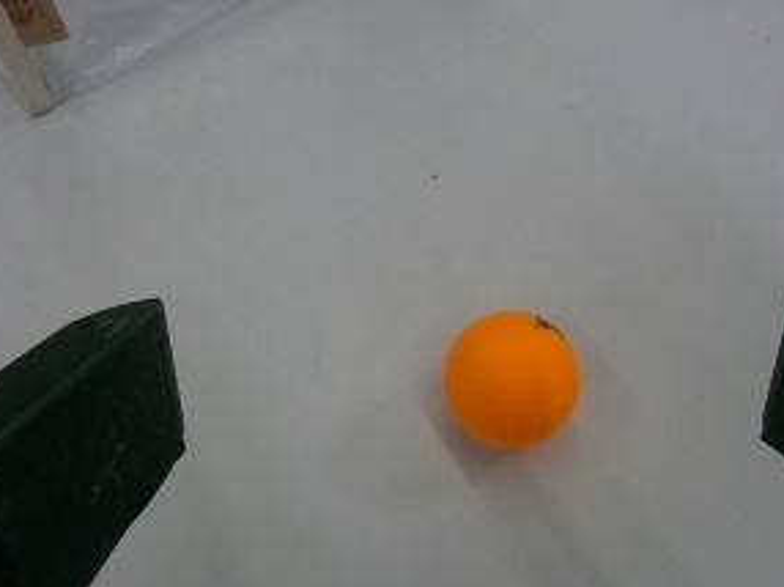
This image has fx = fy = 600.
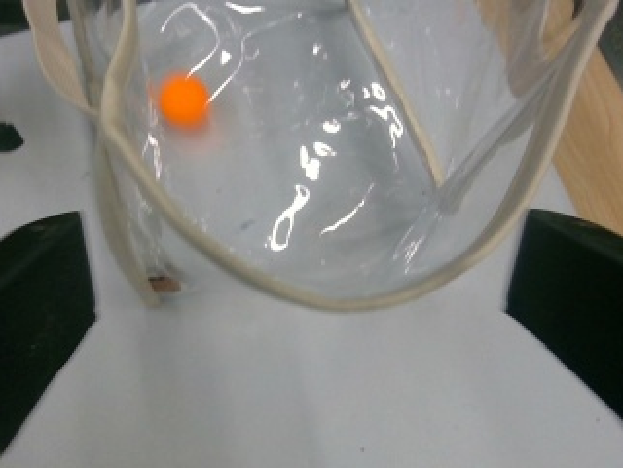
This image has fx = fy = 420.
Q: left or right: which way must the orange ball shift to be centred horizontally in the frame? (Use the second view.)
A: right
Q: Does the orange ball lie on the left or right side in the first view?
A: right
